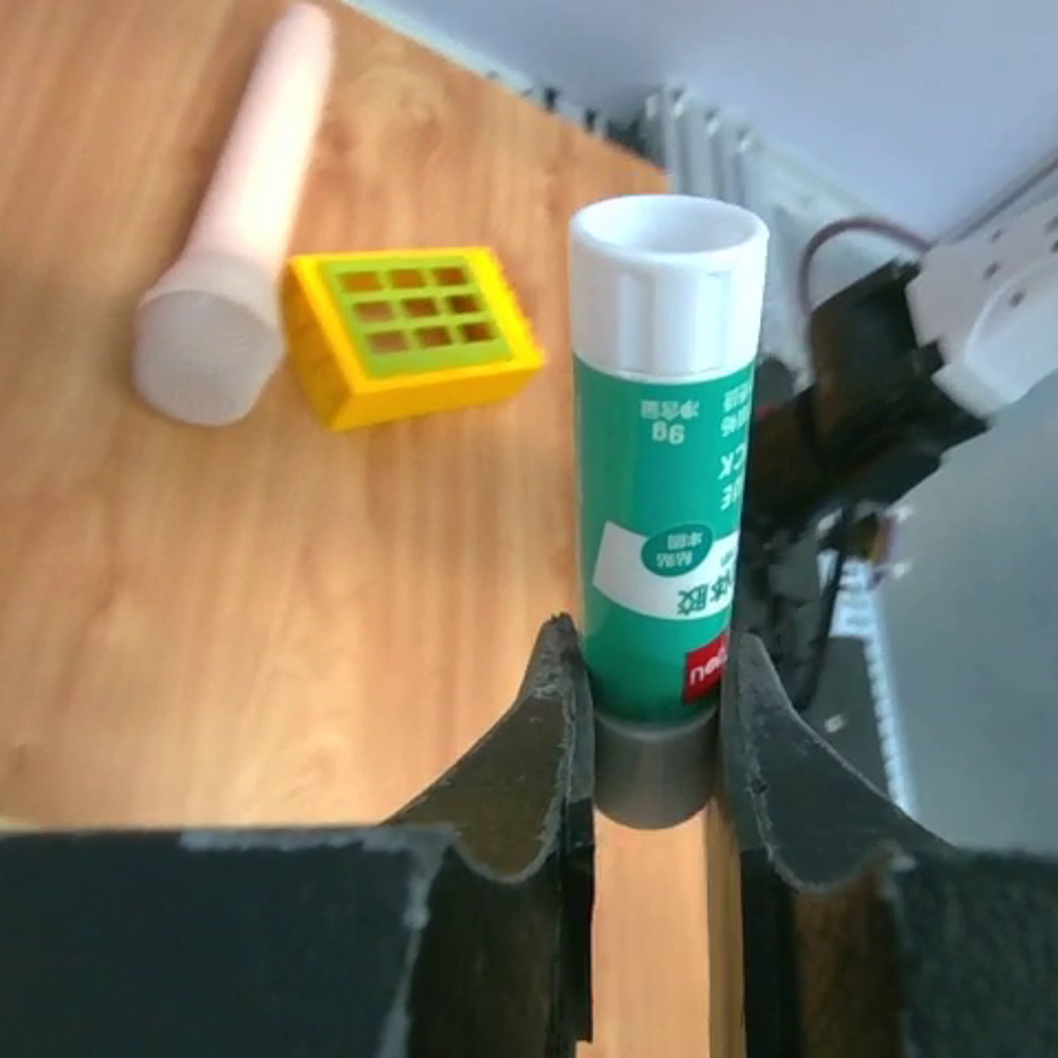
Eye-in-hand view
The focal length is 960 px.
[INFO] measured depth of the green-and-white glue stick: 8.7 cm
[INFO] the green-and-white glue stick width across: 1.8 cm
